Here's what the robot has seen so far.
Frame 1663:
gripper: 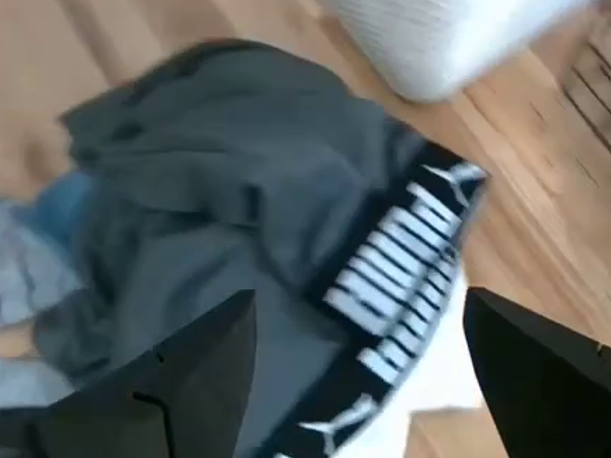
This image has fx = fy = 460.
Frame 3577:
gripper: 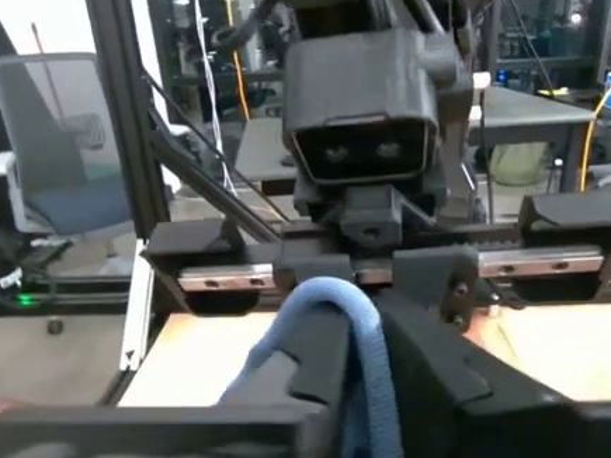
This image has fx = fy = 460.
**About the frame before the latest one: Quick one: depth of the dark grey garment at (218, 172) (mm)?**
173 mm

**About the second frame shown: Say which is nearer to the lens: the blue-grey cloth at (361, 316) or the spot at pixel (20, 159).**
the blue-grey cloth at (361, 316)

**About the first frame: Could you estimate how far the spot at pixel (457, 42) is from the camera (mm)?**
185 mm

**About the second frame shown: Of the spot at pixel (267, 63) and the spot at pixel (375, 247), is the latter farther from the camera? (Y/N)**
N

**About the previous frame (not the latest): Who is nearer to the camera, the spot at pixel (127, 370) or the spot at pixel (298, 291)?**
the spot at pixel (127, 370)

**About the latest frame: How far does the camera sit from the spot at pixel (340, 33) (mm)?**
185 mm

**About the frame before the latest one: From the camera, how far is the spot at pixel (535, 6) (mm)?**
201 mm

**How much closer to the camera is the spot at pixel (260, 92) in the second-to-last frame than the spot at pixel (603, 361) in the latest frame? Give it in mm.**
260 mm

